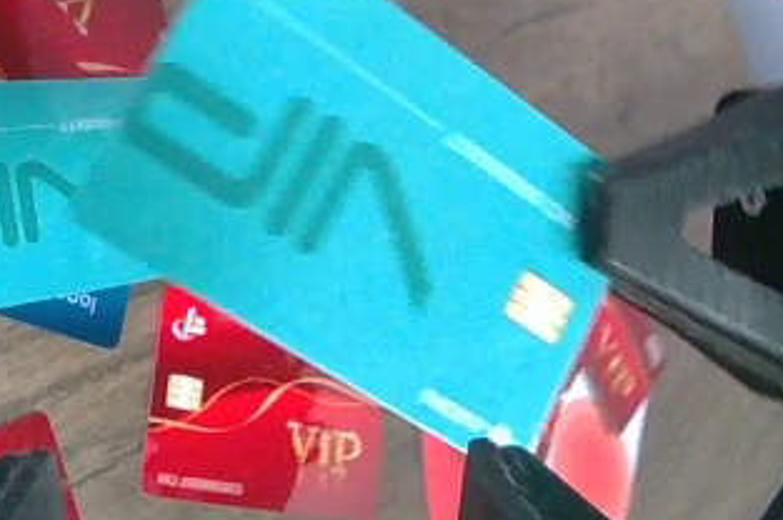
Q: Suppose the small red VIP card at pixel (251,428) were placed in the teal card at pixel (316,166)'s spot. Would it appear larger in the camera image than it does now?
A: yes
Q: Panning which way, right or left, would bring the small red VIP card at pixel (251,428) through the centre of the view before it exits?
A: left
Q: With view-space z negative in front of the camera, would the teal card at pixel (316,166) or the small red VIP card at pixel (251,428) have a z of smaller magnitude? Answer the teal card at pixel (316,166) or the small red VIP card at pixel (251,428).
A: the teal card
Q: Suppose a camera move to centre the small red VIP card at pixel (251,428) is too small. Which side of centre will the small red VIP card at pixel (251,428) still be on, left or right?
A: left
